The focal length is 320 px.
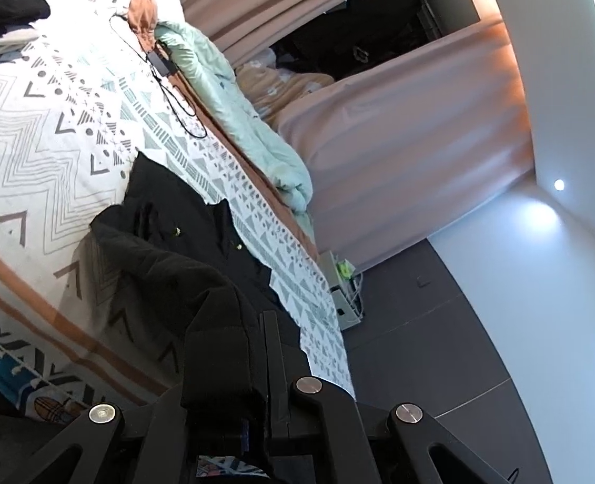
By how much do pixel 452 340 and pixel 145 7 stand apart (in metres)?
2.277

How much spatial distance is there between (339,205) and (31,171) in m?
1.909

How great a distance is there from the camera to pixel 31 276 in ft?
0.758

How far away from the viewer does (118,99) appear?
555mm

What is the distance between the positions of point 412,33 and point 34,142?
8.177ft

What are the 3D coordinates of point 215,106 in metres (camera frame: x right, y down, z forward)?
(-0.309, -0.533, 1.166)

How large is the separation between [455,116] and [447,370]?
5.129 feet

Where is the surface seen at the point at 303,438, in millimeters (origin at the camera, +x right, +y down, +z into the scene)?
(3, 46, 66)

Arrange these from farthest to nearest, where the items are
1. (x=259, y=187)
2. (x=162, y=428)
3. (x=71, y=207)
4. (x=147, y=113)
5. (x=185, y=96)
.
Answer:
1. (x=259, y=187)
2. (x=185, y=96)
3. (x=147, y=113)
4. (x=71, y=207)
5. (x=162, y=428)

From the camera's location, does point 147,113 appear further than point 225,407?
Yes

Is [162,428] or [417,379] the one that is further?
[417,379]

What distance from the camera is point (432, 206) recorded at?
224.8 cm

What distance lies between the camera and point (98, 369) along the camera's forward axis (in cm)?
26.9

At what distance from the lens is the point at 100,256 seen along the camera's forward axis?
33.3 centimetres

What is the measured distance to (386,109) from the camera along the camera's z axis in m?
1.728

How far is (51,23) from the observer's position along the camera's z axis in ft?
1.310

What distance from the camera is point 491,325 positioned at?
173.9cm
